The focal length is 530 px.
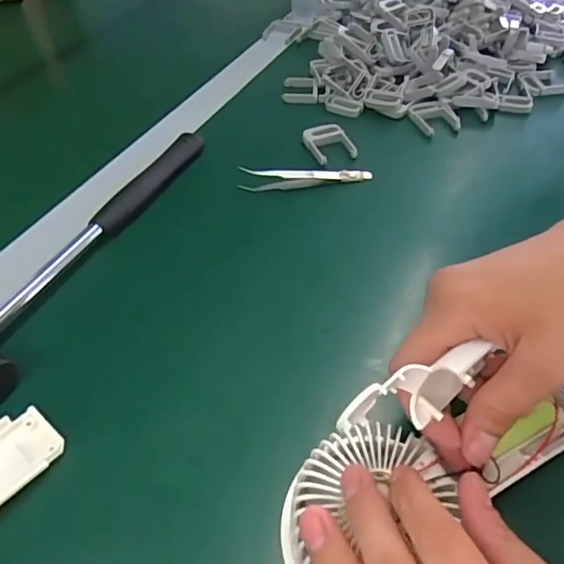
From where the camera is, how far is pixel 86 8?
0.83 metres

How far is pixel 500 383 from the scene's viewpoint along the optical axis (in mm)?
254

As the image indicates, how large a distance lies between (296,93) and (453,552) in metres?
0.45

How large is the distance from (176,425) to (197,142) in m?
0.24

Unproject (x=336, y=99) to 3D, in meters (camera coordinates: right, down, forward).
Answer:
(0.058, -0.193, 0.527)

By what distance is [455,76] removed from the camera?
1.725ft

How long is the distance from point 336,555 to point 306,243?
26.4 cm

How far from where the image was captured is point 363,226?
1.487ft

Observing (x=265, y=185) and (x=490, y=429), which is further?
(x=265, y=185)

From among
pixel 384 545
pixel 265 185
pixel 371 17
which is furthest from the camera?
pixel 371 17

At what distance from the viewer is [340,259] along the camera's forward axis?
450mm

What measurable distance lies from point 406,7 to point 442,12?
0.05 metres

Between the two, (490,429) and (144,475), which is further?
(144,475)

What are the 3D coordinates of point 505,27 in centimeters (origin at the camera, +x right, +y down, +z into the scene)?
(27.8, -31.6, 59.5)

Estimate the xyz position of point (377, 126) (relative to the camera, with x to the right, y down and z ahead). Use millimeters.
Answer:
(97, -157, 508)

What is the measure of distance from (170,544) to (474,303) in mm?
208

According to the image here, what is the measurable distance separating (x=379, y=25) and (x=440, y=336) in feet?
1.54

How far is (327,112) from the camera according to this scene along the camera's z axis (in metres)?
0.52

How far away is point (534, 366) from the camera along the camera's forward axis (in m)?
0.24

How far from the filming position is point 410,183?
468 mm

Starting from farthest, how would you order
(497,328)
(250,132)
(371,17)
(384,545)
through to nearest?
(371,17)
(250,132)
(497,328)
(384,545)

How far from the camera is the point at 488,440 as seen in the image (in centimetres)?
26.1
